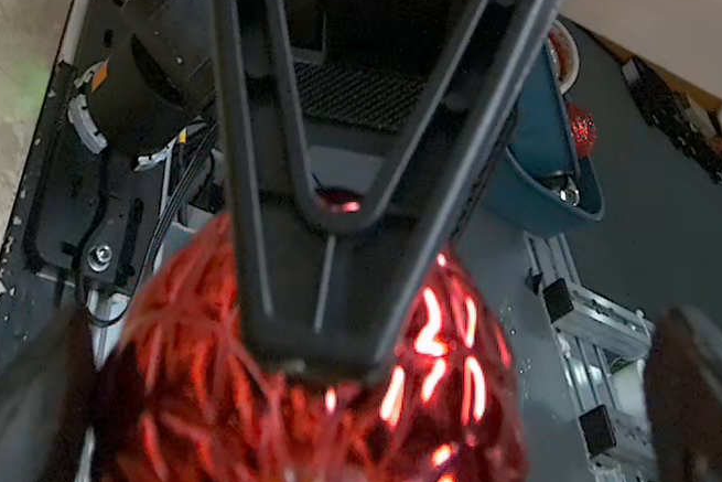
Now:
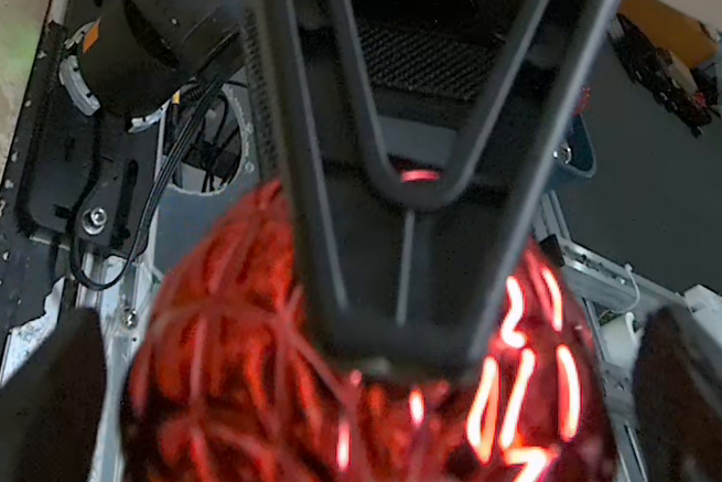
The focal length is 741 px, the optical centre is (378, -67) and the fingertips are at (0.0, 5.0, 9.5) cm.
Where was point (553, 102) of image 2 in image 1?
[463, 141]
